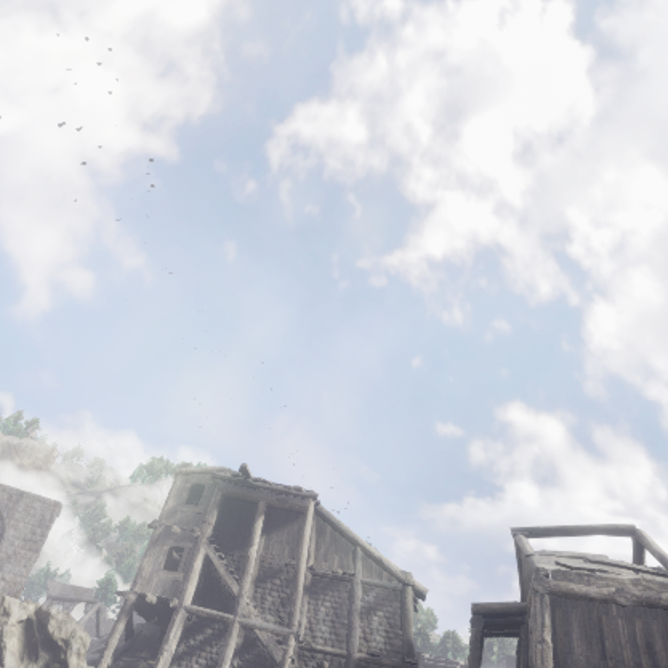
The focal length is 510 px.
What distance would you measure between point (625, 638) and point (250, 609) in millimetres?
13845

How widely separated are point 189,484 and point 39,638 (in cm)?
855

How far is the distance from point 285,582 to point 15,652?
11269 mm

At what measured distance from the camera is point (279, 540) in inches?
1058

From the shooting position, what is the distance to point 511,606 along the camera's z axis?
23176mm

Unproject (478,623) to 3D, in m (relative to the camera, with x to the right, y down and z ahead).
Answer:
(5.88, 11.69, 23.18)

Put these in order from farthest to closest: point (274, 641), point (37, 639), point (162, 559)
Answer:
point (162, 559) → point (274, 641) → point (37, 639)

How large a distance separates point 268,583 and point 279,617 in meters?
2.76

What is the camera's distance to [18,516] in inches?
1246

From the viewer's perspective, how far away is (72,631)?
18.7 meters

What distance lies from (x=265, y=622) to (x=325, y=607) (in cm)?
278

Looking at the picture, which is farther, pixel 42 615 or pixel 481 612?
pixel 481 612

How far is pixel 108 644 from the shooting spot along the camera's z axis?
72.5ft

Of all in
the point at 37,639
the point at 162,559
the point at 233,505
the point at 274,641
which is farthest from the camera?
the point at 233,505

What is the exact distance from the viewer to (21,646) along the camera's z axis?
724 inches

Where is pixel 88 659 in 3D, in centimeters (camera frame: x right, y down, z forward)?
(-1015, 1311, 2294)

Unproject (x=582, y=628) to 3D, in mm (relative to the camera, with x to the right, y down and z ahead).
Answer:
(7973, 9312, 18261)

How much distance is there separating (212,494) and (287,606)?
6.00 meters

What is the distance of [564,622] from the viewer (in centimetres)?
1846

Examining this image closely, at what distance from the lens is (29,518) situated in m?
31.9

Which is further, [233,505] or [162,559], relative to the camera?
[233,505]

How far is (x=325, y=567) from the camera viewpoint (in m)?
26.4
